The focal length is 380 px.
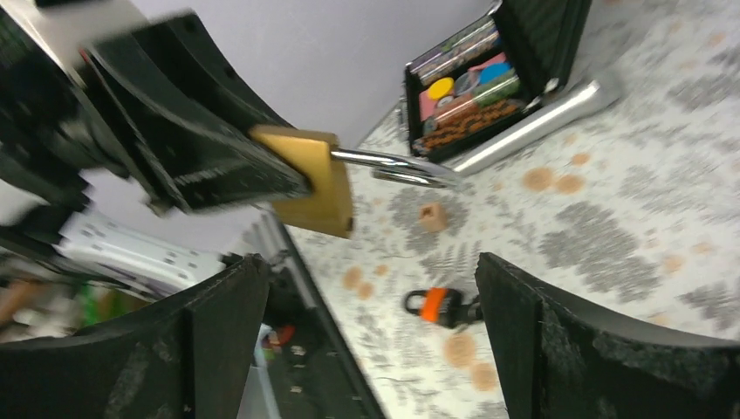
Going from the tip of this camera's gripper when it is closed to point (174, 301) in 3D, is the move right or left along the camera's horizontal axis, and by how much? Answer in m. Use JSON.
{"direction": "left", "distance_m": 0.049}

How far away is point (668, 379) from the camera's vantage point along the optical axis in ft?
0.171

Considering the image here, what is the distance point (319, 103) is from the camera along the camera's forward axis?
0.802 m

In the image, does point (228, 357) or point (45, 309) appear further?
point (45, 309)

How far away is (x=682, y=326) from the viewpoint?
12.67 inches

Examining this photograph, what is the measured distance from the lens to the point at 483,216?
50.7 centimetres

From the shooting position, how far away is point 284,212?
223 millimetres

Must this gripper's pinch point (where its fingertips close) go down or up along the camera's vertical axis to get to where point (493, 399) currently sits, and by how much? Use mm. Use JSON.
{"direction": "down", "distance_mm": 169}

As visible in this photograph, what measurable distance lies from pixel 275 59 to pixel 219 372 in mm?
721

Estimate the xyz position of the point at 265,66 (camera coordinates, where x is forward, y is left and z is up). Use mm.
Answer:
(719, 206, 281)

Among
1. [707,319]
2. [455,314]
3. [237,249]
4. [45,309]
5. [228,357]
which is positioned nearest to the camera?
[228,357]

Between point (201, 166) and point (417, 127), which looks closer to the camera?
point (201, 166)

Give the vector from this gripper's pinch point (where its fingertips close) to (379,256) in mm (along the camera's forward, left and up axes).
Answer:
(430, -9, -46)

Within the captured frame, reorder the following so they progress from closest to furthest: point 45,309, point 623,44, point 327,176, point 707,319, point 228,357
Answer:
1. point 228,357
2. point 327,176
3. point 707,319
4. point 623,44
5. point 45,309

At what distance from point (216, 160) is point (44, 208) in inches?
16.67

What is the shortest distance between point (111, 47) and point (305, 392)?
1.537ft

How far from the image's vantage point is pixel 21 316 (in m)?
1.123

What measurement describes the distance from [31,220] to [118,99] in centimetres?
40.7

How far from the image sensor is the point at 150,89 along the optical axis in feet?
0.599

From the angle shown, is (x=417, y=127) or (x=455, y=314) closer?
(x=455, y=314)

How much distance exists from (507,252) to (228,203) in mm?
347

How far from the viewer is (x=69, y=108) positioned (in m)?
0.232

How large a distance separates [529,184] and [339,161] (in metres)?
0.371

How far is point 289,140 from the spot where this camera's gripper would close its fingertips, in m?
0.083

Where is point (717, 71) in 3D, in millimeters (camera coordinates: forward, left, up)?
(426, -392, 163)

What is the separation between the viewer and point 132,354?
0.216 ft

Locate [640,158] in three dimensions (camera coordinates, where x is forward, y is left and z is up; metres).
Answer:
(0.424, -0.302, 0.063)
